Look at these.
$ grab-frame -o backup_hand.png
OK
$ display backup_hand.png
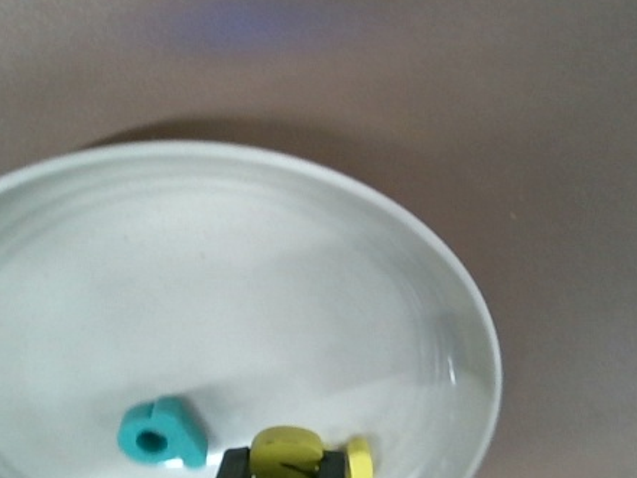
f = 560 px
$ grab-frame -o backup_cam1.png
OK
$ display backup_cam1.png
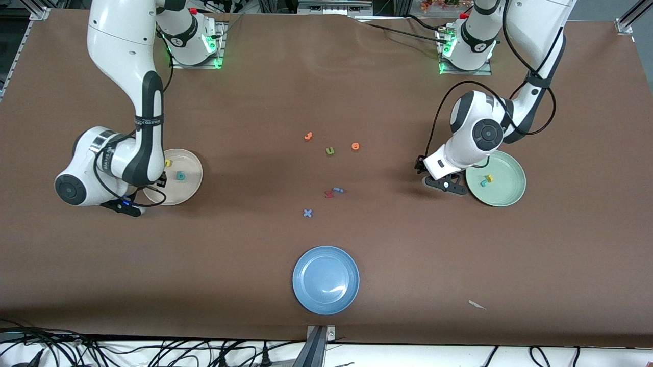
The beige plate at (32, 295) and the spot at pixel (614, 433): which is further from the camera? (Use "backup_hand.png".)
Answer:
the spot at pixel (614, 433)
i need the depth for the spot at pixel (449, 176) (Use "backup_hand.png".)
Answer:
173 millimeters
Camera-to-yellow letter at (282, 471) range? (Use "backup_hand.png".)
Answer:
141 millimeters
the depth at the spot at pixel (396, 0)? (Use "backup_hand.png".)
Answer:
149 millimeters
